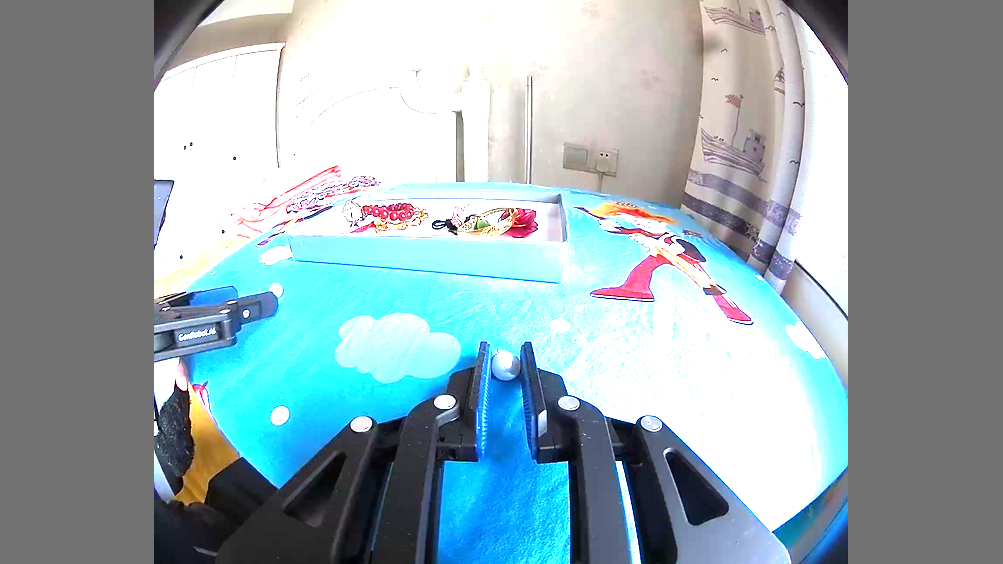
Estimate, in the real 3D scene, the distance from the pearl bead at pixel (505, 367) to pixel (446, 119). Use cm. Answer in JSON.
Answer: {"answer_cm": 96.8}
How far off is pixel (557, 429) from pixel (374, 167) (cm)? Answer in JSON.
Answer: {"answer_cm": 128.2}
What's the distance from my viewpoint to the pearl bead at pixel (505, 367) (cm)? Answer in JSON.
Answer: {"answer_cm": 11.8}
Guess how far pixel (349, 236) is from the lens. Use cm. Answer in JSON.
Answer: {"answer_cm": 20.7}
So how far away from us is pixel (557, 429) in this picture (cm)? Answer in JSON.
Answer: {"answer_cm": 6.7}
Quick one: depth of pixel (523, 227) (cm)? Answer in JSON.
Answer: {"answer_cm": 27.1}
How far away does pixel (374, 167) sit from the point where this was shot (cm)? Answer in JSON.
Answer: {"answer_cm": 103.7}
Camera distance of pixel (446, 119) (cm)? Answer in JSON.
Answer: {"answer_cm": 81.6}
